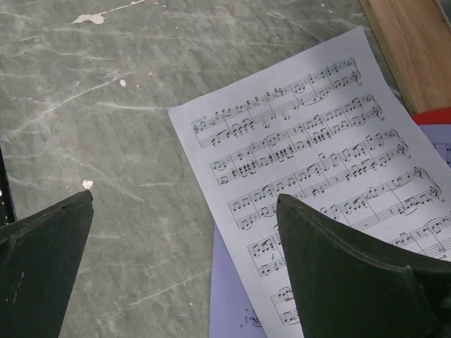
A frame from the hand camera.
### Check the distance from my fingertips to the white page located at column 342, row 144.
~8.3 inches

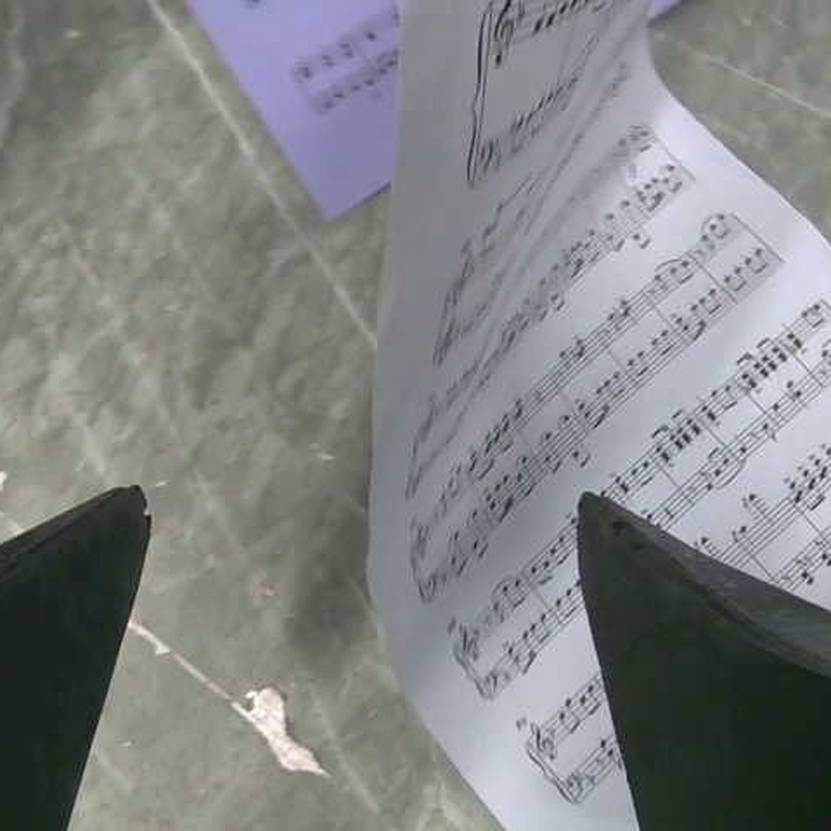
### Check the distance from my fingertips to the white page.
~5.8 inches

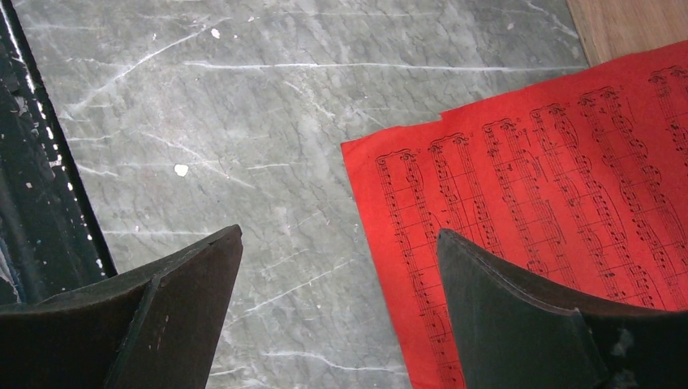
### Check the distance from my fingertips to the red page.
~7.3 inches

